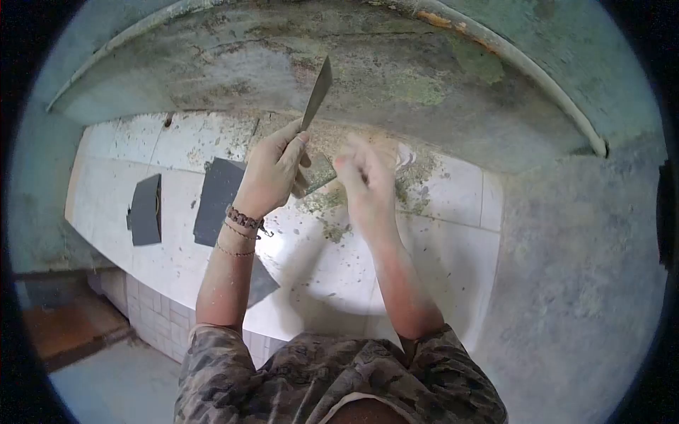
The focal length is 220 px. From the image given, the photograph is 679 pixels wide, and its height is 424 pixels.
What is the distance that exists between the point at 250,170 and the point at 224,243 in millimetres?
88

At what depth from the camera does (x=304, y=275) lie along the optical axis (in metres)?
0.524

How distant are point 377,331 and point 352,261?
0.199 meters

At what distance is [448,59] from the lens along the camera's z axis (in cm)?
24.6

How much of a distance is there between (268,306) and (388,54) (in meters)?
0.607

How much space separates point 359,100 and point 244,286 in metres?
0.421

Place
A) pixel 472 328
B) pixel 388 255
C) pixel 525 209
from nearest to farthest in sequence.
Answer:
pixel 388 255, pixel 525 209, pixel 472 328

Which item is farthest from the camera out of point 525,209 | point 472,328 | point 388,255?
point 472,328

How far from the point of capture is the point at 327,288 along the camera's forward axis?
1.712 ft

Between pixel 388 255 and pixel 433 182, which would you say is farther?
pixel 433 182

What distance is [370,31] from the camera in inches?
9.14

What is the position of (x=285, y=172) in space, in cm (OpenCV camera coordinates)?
(-5.9, -4.5, 22.3)

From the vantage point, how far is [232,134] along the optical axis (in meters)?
0.542

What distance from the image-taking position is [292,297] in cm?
51.5

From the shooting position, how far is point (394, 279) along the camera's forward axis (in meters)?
0.266

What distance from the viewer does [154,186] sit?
0.502 m

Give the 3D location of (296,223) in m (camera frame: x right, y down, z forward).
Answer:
(-0.112, 0.021, 0.533)

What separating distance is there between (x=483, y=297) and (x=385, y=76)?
2.144 feet

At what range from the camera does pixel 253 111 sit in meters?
0.536

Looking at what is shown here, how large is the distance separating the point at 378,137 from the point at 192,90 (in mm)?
541

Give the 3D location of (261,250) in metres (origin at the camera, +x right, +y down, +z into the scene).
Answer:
(-0.202, 0.091, 0.520)
